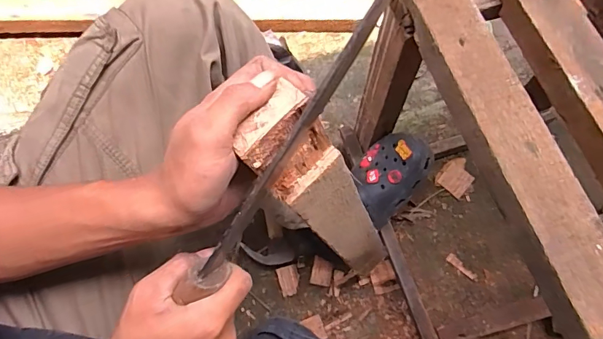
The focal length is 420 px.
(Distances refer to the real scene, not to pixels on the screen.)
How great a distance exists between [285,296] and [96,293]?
40.2 centimetres

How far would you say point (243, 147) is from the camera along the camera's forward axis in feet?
0.856

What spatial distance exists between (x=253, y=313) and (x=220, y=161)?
1.747 ft

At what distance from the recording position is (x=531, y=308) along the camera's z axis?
2.267 feet

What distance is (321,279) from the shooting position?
0.744 m

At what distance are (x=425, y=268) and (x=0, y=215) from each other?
656 millimetres

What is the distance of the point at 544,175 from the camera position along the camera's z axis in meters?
0.365

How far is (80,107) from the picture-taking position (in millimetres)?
362

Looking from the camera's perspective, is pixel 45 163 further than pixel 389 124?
No

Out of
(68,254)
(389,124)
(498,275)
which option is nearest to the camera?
(68,254)

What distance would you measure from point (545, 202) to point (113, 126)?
1.254 ft

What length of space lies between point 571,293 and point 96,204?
36.3cm

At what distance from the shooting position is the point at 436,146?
2.666 ft

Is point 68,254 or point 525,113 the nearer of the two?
point 68,254

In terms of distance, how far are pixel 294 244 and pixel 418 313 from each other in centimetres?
23.8

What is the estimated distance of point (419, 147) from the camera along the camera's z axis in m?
0.641

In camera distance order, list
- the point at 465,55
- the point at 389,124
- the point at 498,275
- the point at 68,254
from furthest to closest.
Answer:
1. the point at 498,275
2. the point at 389,124
3. the point at 465,55
4. the point at 68,254

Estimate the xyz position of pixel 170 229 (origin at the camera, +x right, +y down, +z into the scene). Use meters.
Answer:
(-0.089, 0.040, 0.283)

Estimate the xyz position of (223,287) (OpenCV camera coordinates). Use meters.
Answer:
(-0.056, 0.086, 0.304)

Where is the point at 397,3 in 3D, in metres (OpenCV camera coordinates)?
(0.105, -0.181, 0.457)

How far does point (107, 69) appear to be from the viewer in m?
0.358

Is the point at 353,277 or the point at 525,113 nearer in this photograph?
the point at 525,113

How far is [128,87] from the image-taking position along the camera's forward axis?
0.366 m
